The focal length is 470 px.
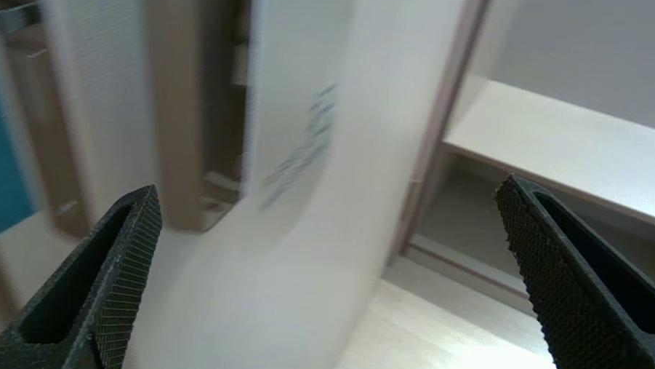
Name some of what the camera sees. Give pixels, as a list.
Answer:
- sign (294, 108)

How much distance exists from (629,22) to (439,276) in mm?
820

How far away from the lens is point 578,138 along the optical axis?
130.2 cm

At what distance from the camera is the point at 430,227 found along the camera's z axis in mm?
1456

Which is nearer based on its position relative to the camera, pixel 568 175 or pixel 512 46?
pixel 568 175

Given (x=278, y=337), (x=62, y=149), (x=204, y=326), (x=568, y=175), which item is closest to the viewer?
(x=62, y=149)

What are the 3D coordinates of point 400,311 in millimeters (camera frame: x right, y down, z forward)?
(193, 343, 1258)

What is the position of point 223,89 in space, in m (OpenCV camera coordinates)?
(-0.041, -0.037, 0.185)

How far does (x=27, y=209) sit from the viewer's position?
0.626ft

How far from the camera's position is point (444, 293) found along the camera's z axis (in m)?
1.330

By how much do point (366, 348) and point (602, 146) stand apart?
803 millimetres

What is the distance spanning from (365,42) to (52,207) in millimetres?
344

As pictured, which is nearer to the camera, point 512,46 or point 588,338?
point 588,338

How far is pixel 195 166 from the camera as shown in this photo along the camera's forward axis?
0.190 meters

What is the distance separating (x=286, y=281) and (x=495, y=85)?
4.048 ft

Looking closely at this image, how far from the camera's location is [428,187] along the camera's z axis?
1.239 meters

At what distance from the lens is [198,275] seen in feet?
0.986

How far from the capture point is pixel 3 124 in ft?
0.552
